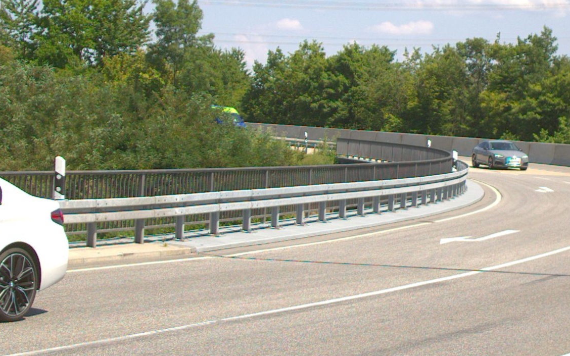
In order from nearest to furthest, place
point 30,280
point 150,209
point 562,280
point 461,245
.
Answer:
point 30,280 < point 562,280 < point 150,209 < point 461,245

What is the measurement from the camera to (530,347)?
14.6 meters

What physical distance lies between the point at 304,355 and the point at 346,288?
20.5 feet

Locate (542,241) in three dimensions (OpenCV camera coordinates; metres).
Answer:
(4.45, 1.09, 29.88)

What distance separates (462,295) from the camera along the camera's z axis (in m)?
19.5

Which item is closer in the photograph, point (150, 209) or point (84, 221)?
point (84, 221)

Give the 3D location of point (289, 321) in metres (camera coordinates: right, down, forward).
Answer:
(0.04, 1.34, 16.27)

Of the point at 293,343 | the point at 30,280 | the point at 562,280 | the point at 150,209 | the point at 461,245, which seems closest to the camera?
the point at 293,343

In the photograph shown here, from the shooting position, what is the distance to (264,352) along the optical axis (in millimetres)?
13783

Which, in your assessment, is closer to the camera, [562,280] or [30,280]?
[30,280]

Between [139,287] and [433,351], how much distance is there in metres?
6.03

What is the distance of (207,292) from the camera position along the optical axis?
18887 mm

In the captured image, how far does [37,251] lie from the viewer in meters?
15.4

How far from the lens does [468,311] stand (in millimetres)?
17445

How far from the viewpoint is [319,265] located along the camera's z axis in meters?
23.2

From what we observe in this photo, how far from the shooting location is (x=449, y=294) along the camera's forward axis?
766 inches

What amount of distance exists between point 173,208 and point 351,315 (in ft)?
27.8

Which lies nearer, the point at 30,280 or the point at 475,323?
the point at 30,280

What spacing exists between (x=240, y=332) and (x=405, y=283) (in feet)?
19.6

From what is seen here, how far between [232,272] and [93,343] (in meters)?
7.37

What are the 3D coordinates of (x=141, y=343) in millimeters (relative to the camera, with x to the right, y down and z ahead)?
(-1186, 1355, 14307)

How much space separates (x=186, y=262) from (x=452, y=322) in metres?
7.08

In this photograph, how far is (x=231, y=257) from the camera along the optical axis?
24239 mm
